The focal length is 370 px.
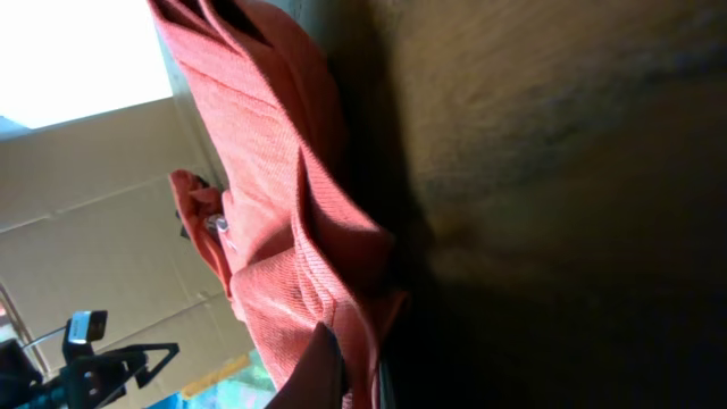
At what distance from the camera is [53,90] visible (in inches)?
29.73

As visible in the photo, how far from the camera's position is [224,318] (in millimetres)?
1202

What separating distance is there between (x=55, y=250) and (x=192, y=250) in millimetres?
342

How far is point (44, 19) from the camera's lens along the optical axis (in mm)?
506

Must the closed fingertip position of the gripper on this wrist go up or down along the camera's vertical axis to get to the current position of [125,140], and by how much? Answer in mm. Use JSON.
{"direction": "up", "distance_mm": 211}

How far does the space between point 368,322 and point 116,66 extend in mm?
871

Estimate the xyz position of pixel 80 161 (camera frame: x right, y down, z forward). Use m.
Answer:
(-0.762, -0.111, 0.995)

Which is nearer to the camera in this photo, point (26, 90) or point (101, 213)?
point (26, 90)

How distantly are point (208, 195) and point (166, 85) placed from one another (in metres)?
0.59

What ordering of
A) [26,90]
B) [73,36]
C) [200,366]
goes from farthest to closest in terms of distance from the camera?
[200,366], [26,90], [73,36]

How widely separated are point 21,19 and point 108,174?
0.61m

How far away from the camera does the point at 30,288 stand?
97.3 cm

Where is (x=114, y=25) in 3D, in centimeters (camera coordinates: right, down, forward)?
(-38.8, -27.9, 57.6)

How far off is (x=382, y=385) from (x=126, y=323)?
1.27 metres

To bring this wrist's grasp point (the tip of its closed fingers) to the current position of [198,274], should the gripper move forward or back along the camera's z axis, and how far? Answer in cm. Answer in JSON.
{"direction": "forward", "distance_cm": 105.9}

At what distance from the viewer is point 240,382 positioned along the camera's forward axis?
1224 millimetres

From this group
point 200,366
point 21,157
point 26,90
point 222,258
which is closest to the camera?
point 222,258

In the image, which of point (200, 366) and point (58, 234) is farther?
point (200, 366)

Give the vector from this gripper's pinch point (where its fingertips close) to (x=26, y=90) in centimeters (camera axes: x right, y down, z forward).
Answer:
(-65.3, -25.5, 62.2)

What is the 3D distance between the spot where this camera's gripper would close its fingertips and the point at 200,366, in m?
1.31

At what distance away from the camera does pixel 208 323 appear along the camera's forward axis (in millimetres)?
1182

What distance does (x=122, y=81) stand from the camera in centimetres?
82.3

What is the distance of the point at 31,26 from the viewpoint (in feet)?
1.69

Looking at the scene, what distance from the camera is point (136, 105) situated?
103.7 centimetres

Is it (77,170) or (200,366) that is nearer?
(77,170)

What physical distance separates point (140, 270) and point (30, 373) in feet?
2.06

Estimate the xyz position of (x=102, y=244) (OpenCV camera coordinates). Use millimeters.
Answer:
(-725, 119, 1031)
